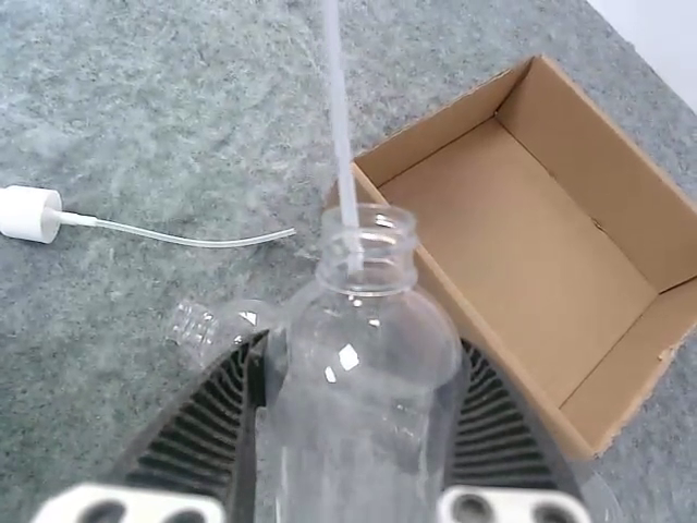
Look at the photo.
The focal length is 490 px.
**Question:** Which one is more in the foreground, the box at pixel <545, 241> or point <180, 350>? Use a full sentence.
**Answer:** Out of the box at pixel <545, 241> and point <180, 350>, closest to the camera is point <180, 350>.

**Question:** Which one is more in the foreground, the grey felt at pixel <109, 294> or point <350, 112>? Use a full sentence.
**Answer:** Out of the grey felt at pixel <109, 294> and point <350, 112>, closest to the camera is the grey felt at pixel <109, 294>.

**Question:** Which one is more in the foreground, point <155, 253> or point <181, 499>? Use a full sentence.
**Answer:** Out of point <155, 253> and point <181, 499>, closest to the camera is point <181, 499>.

